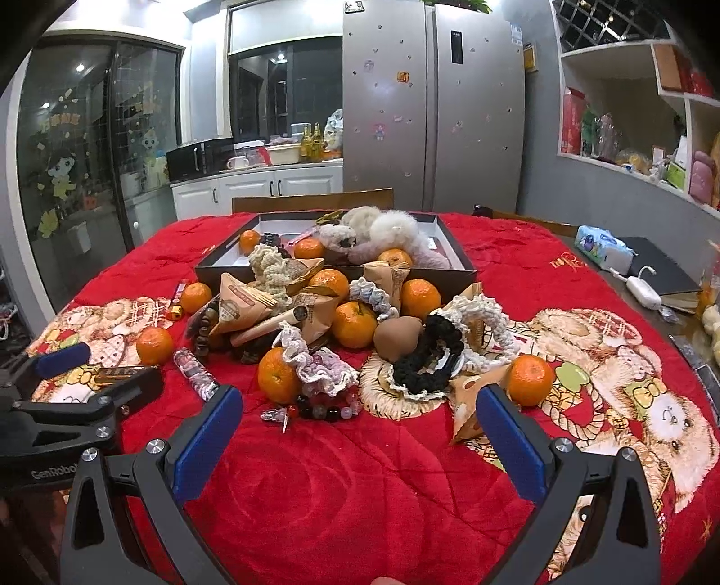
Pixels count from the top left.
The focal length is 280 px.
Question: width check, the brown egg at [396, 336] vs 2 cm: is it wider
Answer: Yes.

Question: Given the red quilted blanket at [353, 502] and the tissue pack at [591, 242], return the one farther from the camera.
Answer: tissue pack

